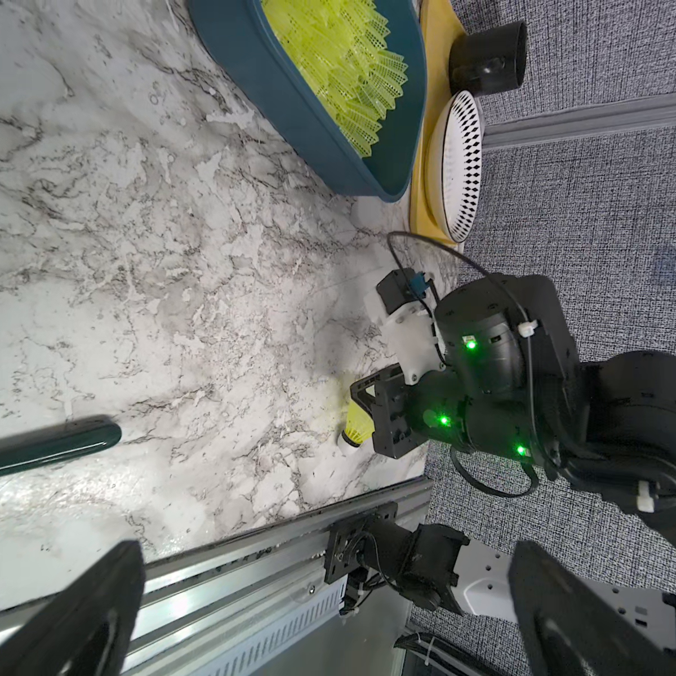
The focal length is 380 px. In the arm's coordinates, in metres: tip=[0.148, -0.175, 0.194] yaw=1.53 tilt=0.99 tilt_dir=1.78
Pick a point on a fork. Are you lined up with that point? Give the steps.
Fork: pixel (18, 454)
Going straight down, the gripper lands at: (26, 395)
Offset right in the picture ≈ -0.011 m
Offset up in the picture ≈ -0.024 m
Picture right, in the arm's axes = (cos(yaw), sin(yaw)) = (cos(1.53), sin(1.53)) = (0.041, 0.999)
Picture up, in the arm's axes = (-sin(yaw), cos(yaw)) = (-0.999, 0.041)
Move = offset right × picture right + offset up × picture up = -0.011 × (0.041, 0.999) + (-0.024) × (-0.999, 0.041) = (0.024, -0.012) m
Target = tip + move = (0.148, -0.175) + (0.024, -0.012) = (0.172, -0.187) m
Length of the move = √(0.024² + (-0.012)²) = 0.027 m
Lined up (within 0.02 m)? 0.027 ≥ 0.02, so no
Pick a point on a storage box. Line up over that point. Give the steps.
Storage box: pixel (293, 122)
Going straight down, the gripper lands at: (26, 395)
Offset right in the picture ≈ 0.182 m
Offset up in the picture ≈ 0.151 m
Picture right, in the arm's axes = (cos(yaw), sin(yaw)) = (cos(1.53), sin(1.53)) = (0.041, 0.999)
Picture up, in the arm's axes = (-sin(yaw), cos(yaw)) = (-0.999, 0.041)
Move = offset right × picture right + offset up × picture up = 0.182 × (0.041, 0.999) + 0.151 × (-0.999, 0.041) = (-0.143, 0.188) m
Target = tip + move = (0.148, -0.175) + (-0.143, 0.188) = (0.005, 0.013) m
Length of the move = √((-0.143)² + 0.188²) = 0.236 m
Lined up before the move (within 0.02 m)? 0.236 ≥ 0.02, so no
